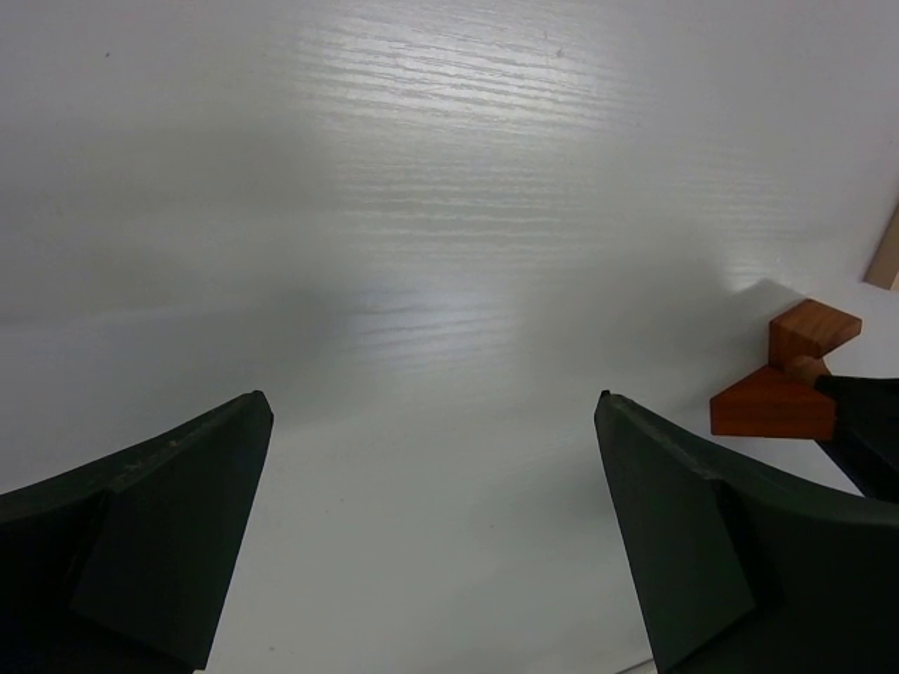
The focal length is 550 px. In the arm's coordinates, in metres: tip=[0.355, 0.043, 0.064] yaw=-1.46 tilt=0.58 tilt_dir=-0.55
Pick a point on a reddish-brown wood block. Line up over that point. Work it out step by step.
Reddish-brown wood block: at (766, 406)
Spot straight below the gripper: (373, 327)
Error right in the picture ≈ 0.206 m
Error up in the picture ≈ -0.077 m
Picture right, in the arm's axes = (cos(yaw), sin(yaw)) = (cos(-1.46), sin(-1.46)) = (0.111, -0.994)
Picture up, in the arm's axes = (-sin(yaw), cos(yaw)) = (0.994, 0.111)
Move = error right × picture right + error up × picture up = 0.206 × (0.111, -0.994) + (-0.077) × (0.994, 0.111) = (-0.054, -0.213) m
New position = tip + move = (0.355, 0.043) + (-0.054, -0.213) = (0.301, -0.170) m
Distance to move = √((-0.054)² + (-0.213)²) = 0.220 m
Lined up before the move (within 0.02 m)? 0.220 ≥ 0.02, so no
